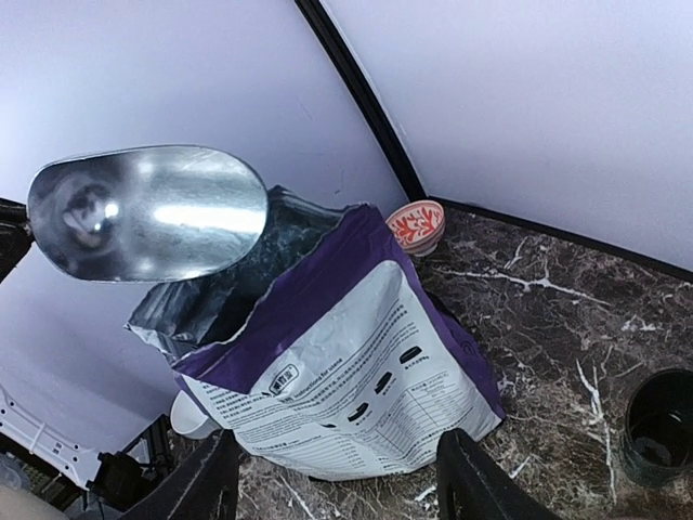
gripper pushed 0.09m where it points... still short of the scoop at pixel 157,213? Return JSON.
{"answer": false}

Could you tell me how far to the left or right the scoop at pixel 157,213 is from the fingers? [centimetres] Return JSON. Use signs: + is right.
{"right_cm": -7.3}

